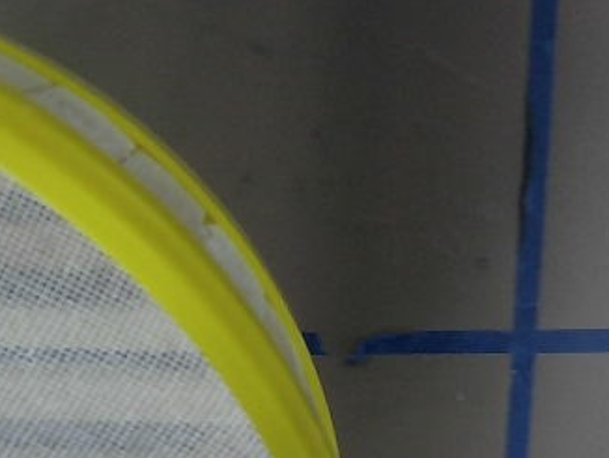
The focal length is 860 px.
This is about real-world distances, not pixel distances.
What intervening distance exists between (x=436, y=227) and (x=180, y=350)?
0.208m

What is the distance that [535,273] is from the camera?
1.135 feet

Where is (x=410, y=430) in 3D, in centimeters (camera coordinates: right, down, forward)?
(4.4, 8.3, 35.3)

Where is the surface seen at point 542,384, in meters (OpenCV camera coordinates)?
(0.098, 0.064, 0.354)

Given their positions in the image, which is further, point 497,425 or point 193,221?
point 497,425

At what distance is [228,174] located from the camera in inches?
13.03

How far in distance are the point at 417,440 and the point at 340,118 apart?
0.135m

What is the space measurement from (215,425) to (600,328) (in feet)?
0.802

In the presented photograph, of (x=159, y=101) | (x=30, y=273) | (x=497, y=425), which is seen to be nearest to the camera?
(x=30, y=273)

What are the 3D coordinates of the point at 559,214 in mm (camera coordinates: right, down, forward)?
(100, -6, 343)

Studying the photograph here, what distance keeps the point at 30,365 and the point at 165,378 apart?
24 mm

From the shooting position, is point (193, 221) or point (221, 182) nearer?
point (193, 221)

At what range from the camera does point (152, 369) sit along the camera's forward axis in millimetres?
148

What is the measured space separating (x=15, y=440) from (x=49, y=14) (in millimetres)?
206

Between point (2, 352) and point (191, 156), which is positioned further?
point (191, 156)

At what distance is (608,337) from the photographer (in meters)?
0.353

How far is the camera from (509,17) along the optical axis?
0.330m

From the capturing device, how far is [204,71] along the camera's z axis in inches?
12.78

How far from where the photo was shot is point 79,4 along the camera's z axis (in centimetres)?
31.8

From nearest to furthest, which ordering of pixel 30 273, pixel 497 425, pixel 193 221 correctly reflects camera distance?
pixel 193 221 → pixel 30 273 → pixel 497 425

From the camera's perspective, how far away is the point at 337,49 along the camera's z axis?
0.327 m

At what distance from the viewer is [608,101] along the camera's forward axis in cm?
33.8

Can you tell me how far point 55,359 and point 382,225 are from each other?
206mm
